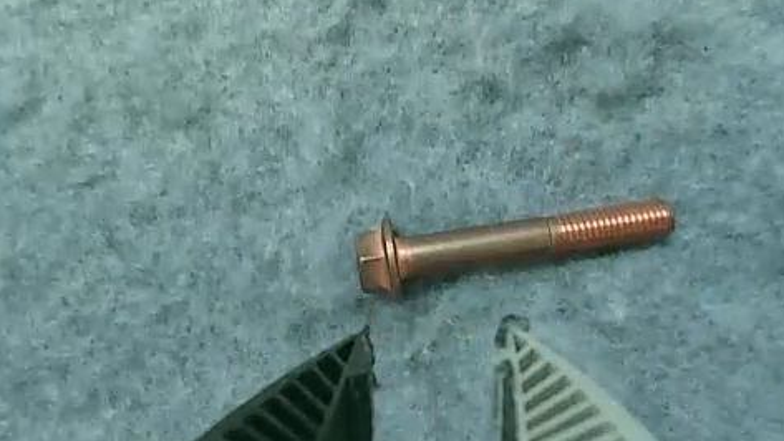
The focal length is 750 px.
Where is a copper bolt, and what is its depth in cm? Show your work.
Pixel: (511, 241)
Edge pixels: (357, 264), (664, 201)
Apparent size = sqrt((664 - 357)^2 + (264 - 201)^2) = 313 px
Real size: about 7.4 cm
Depth = focal length * real size / apparent size = 750 * 7.4 / 313 = 17.7 cm
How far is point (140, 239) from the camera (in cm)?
18.5
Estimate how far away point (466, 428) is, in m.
0.189
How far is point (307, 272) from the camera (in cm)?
18.5
